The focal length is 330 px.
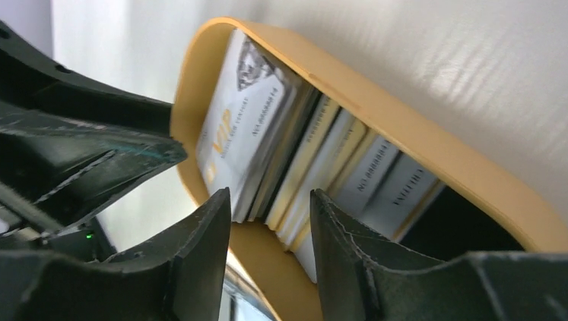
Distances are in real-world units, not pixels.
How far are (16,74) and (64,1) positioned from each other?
37.8cm

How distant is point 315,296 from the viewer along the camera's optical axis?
160 millimetres

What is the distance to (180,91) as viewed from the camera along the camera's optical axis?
0.184 meters

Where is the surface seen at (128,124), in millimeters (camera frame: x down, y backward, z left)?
(-22, -194, 94)

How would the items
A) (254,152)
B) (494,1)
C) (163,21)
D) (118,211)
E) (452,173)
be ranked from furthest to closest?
(118,211)
(163,21)
(254,152)
(494,1)
(452,173)

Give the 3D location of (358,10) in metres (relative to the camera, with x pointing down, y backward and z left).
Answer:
(-0.067, -0.145, -0.033)

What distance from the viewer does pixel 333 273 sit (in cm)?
8.4

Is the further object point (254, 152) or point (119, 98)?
point (119, 98)

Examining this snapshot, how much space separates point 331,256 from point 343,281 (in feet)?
0.049

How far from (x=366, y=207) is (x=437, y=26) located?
2.99 inches

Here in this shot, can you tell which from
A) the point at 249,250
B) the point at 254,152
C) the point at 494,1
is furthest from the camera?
the point at 249,250

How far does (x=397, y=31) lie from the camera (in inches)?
5.30

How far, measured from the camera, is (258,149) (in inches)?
5.77

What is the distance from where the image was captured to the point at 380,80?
0.470 feet

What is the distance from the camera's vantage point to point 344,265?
7.4 cm

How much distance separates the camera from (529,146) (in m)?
0.110

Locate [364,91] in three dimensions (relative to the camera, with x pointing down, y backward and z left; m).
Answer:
(-0.026, -0.125, -0.030)

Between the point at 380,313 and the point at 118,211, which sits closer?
the point at 380,313

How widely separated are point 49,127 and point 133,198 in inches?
9.68

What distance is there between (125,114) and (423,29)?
162 millimetres

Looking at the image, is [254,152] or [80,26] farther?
[80,26]

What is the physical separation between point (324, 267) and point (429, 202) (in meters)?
0.052

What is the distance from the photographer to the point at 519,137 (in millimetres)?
112
